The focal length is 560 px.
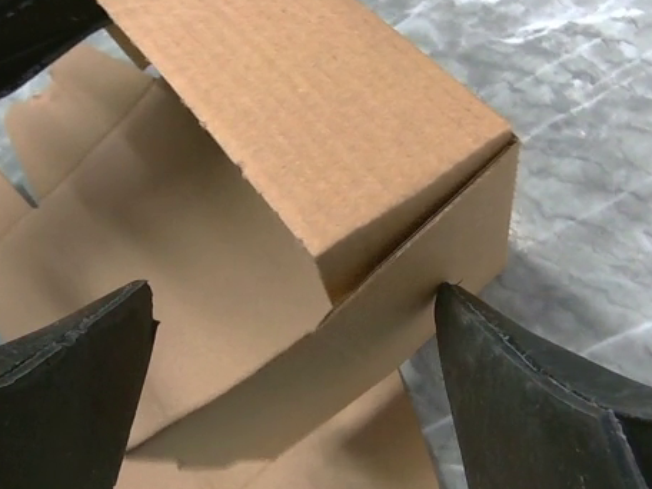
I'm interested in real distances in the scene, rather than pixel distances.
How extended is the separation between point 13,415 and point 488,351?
80mm

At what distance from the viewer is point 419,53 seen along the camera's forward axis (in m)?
0.121

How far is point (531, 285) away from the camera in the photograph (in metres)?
0.191

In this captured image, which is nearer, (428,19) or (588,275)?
(588,275)

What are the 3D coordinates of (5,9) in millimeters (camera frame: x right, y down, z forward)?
(-112, -82, 190)

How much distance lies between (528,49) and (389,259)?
0.430ft

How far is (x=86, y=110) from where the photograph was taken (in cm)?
28.3

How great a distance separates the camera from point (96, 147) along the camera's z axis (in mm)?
274

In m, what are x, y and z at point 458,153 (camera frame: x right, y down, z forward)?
(0.026, -0.018, 0.109)

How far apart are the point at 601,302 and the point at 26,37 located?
221 millimetres

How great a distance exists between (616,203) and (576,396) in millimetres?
129

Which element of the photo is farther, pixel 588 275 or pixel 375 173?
pixel 588 275

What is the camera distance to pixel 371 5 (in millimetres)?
235

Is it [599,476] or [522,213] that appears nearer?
[599,476]

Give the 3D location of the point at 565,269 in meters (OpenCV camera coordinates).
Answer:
(0.079, 0.008, 0.188)

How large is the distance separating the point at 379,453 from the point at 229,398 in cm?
6.2

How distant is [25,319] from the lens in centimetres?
27.1

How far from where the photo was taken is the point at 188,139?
9.99 inches

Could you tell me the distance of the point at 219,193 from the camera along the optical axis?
24.0 centimetres

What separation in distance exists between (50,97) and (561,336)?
0.898ft

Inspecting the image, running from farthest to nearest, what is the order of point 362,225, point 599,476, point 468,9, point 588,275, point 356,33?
point 468,9, point 588,275, point 356,33, point 362,225, point 599,476

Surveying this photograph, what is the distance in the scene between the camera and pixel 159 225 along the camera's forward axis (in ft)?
0.816

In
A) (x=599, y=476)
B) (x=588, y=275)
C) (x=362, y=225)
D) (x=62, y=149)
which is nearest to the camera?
(x=599, y=476)
